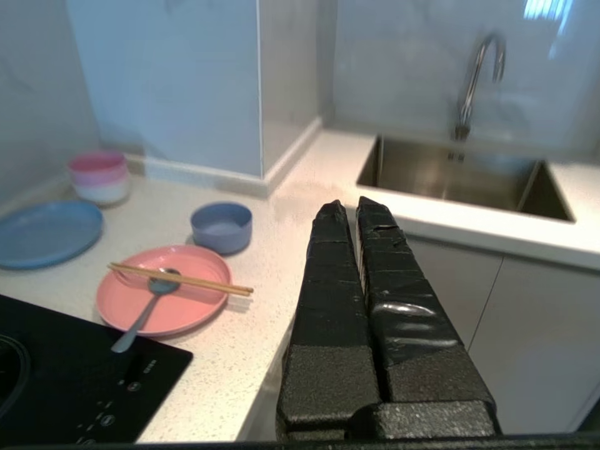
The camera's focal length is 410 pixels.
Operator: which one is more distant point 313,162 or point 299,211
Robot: As for point 313,162 and point 299,211, the farther away is point 313,162.
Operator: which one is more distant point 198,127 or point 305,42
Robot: As for point 198,127 and point 305,42, the farther away is point 305,42.
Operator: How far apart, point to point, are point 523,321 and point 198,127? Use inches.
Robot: The actual distance between point 523,321 and point 198,127 is close to 34.3 in.
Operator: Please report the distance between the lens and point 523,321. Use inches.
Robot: The depth of point 523,321 is 37.2 in.
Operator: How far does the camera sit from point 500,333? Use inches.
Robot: In this image, the depth of point 500,333 is roughly 38.7 in.
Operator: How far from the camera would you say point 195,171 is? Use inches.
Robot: In camera coordinates, point 195,171 has a depth of 36.6 in.
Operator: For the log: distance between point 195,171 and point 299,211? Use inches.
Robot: Between point 195,171 and point 299,211, the distance is 10.4 in.
